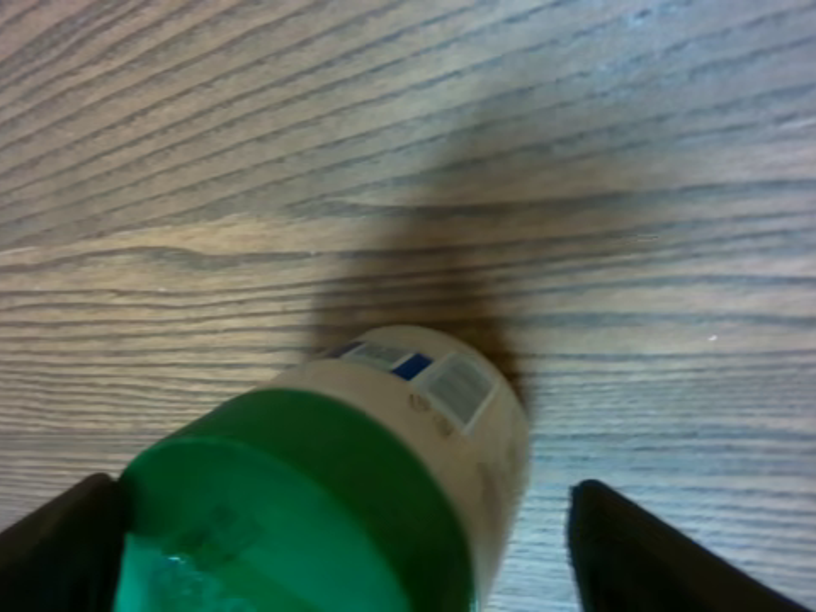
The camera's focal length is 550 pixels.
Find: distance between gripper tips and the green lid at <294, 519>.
2.0 cm
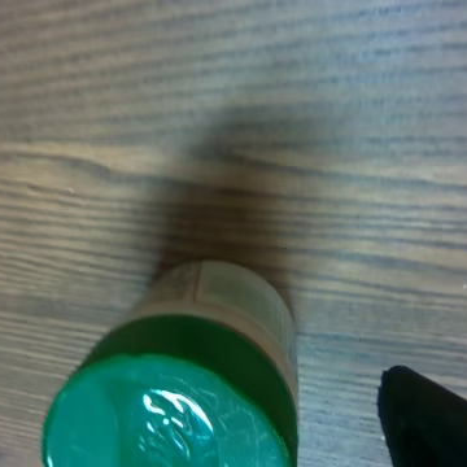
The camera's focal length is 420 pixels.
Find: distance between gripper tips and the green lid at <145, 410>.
1.2 cm
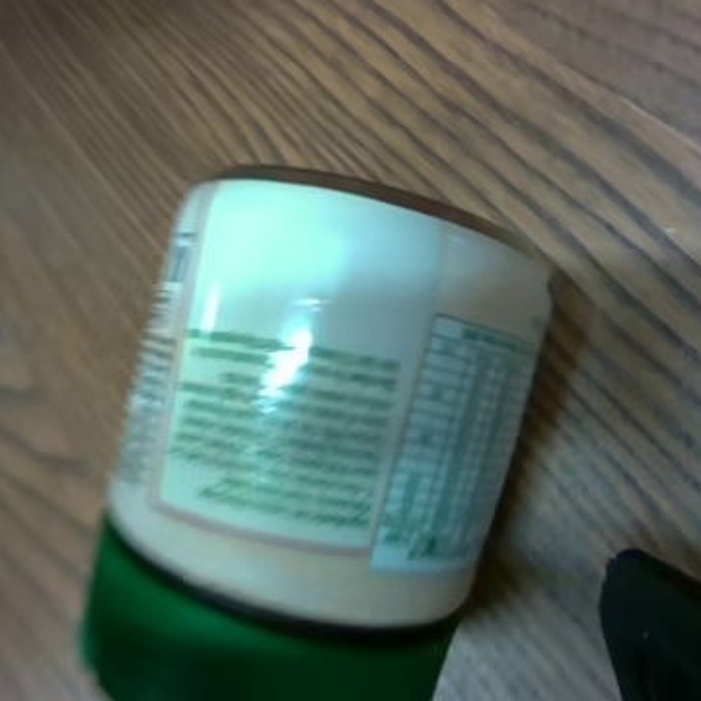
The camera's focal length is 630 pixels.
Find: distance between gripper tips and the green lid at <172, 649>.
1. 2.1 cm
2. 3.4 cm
1
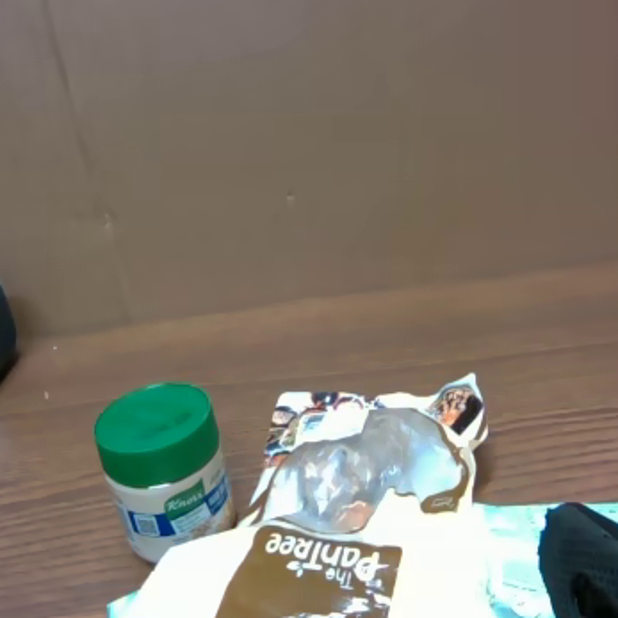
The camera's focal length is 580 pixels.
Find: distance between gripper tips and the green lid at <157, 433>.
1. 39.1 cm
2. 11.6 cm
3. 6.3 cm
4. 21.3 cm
4
